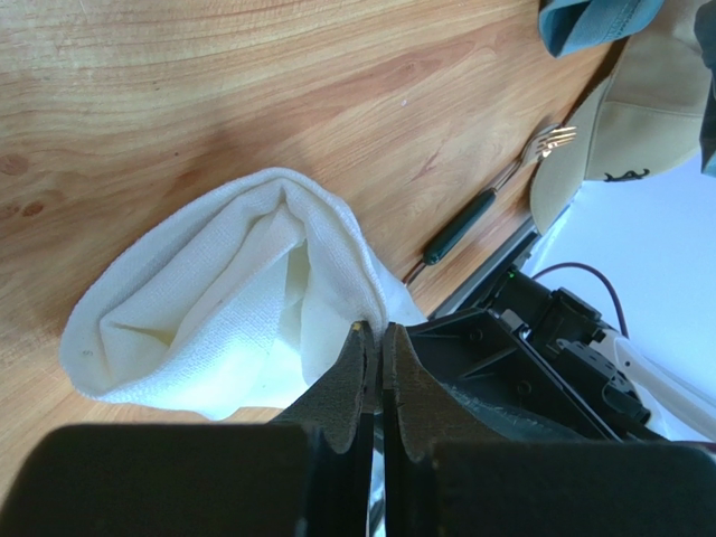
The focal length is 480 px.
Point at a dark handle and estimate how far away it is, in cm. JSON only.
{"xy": [453, 232], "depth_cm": 34.0}
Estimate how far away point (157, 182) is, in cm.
12.7
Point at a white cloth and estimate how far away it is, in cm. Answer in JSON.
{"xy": [215, 313], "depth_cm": 13.8}
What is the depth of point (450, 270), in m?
0.430
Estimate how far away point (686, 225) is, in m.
0.662
